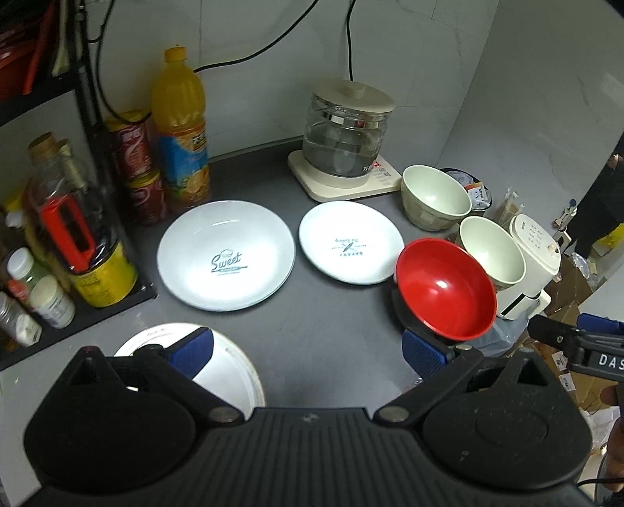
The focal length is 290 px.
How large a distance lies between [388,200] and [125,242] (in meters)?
0.474

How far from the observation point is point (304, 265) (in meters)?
0.433

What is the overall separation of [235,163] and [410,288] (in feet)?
1.275

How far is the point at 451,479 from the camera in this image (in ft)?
0.121

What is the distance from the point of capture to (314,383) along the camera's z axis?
1.069 feet

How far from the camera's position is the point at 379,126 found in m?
0.435

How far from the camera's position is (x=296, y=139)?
581 millimetres

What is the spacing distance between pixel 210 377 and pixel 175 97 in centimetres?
34.9

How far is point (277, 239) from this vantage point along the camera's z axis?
425 mm

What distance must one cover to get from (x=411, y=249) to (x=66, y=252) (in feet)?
1.406

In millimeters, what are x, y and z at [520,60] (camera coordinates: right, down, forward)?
(701, -660, 591)

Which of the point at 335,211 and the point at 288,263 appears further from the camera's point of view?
the point at 335,211

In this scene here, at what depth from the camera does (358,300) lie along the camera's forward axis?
0.409 metres

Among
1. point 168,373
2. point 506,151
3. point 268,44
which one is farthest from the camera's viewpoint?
point 506,151

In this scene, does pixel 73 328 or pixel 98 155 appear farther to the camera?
pixel 73 328

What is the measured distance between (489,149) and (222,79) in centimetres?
93.8

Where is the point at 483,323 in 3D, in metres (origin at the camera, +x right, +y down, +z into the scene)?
(0.231, 0.085, 0.331)

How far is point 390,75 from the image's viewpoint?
58.7 cm

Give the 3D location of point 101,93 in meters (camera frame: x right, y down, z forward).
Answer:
(-0.262, -0.210, 0.250)

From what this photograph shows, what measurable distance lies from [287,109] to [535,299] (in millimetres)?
778

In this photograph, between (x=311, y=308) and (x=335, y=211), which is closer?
(x=311, y=308)

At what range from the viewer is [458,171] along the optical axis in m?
0.888

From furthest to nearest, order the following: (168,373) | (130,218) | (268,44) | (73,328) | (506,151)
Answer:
(506,151)
(130,218)
(268,44)
(73,328)
(168,373)
